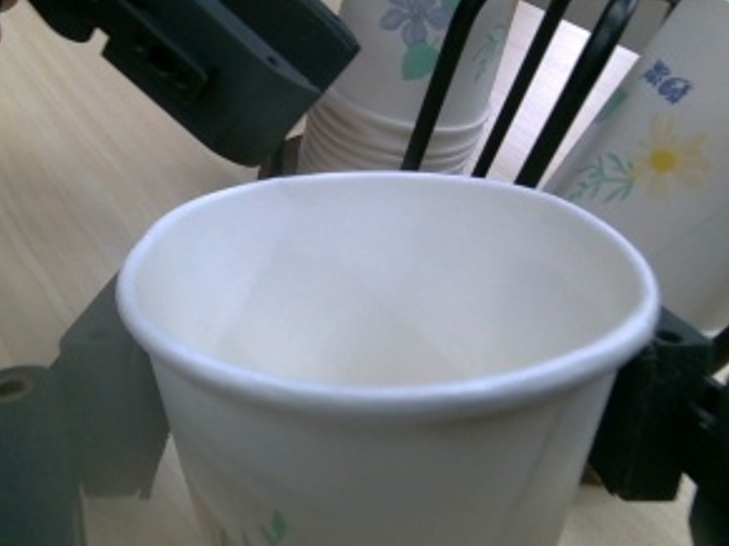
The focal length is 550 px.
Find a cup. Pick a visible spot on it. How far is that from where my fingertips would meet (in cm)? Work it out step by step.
Where the fingertips would meet: pixel (349, 286), depth: about 11.2 cm
Cup: pixel (387, 321), depth: about 11.1 cm
Forward = object depth - fingertip depth = 11.1 - 11.2 = -0.1 cm
Right of the fingertips: about 0.7 cm
Down from the fingertips: about 0.7 cm
Total distance = sqrt(forward^2 + right^2 + down^2) = sqrt((-0.1)^2 + 0.7^2 + 0.7^2) = 1.0 cm
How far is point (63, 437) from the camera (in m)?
0.06
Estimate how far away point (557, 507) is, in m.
0.07
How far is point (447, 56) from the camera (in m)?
0.16
